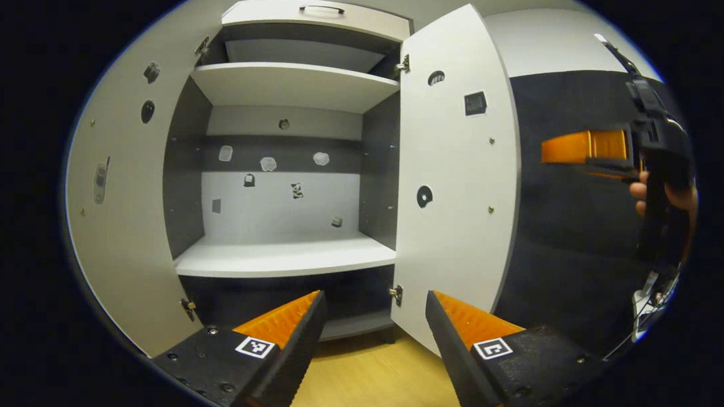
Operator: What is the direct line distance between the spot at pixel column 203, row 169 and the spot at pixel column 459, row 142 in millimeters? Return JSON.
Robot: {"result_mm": 640}
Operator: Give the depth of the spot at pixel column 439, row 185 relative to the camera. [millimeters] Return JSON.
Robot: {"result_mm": 312}
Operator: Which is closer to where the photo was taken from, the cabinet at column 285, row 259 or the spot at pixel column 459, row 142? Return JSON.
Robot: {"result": "spot at pixel column 459, row 142"}
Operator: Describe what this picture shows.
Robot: A fisheye view shows an open white cabinet with bare shelves and small patches stuck on its surfaces, with two orange-tipped gripper jaws in front and a hand holding a device at the right.
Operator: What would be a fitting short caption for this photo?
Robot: Gripper facing an open, empty cabinet
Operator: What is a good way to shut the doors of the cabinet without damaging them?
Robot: Swing each one gently on its hinges
